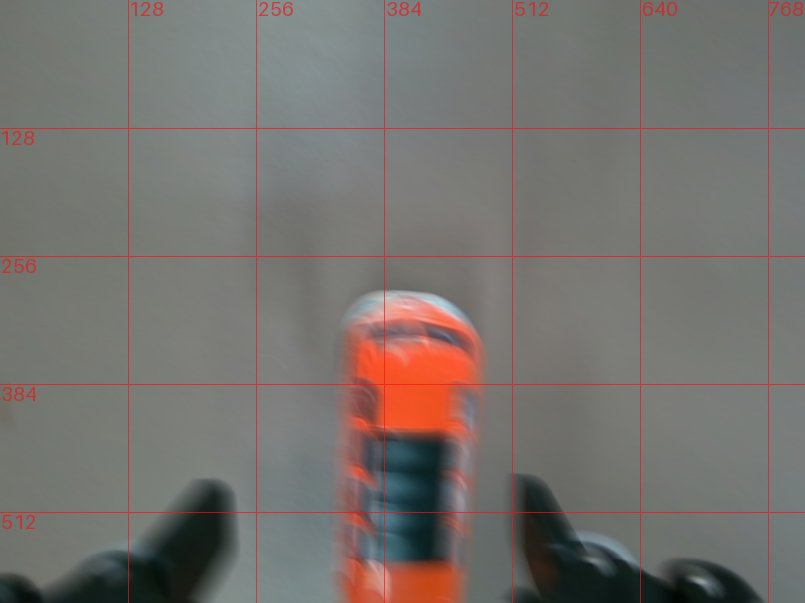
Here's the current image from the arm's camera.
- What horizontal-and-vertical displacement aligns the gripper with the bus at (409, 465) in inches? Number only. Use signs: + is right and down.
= 0.4, -0.3
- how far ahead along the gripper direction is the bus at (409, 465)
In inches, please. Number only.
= 0.2
